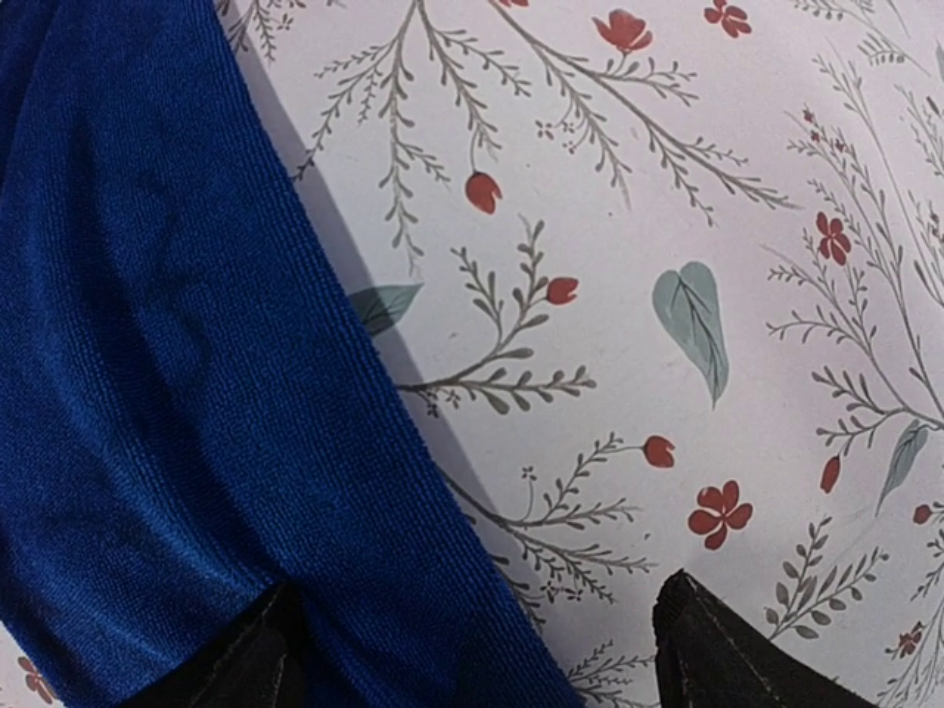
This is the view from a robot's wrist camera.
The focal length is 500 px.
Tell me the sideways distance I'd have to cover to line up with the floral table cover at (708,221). 5.5 cm to the right
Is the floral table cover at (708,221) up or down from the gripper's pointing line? up
